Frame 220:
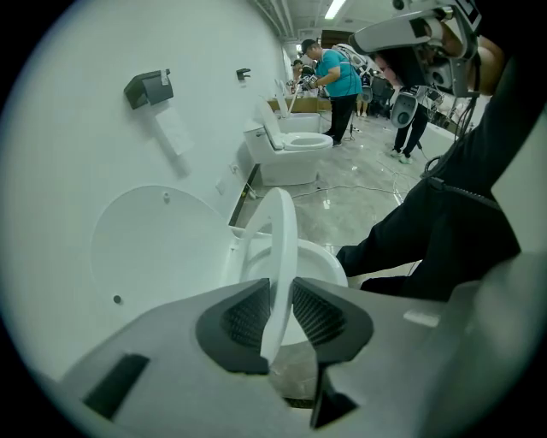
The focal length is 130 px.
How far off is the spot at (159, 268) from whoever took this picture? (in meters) About 0.223 m.
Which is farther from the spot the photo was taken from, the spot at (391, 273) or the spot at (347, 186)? The spot at (347, 186).
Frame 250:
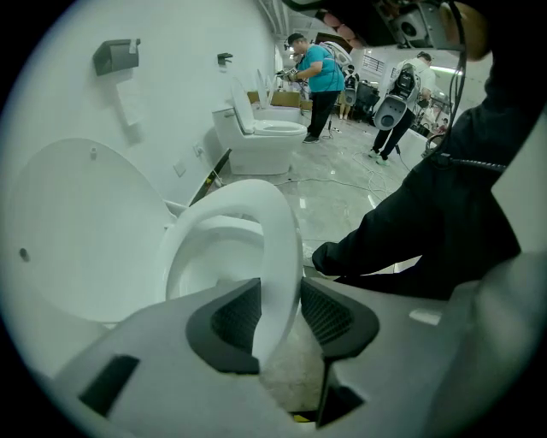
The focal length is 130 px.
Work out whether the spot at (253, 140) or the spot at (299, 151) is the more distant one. The spot at (299, 151).
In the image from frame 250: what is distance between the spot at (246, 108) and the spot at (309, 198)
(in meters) About 0.906 m.
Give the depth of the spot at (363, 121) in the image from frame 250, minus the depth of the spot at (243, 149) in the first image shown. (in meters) 1.519 m.
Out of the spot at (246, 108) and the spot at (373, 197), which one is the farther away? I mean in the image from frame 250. The spot at (373, 197).
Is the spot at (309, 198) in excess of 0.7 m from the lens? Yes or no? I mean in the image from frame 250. Yes.
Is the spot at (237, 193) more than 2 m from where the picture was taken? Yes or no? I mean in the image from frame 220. No.
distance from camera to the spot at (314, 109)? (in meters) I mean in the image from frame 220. About 1.524 m.
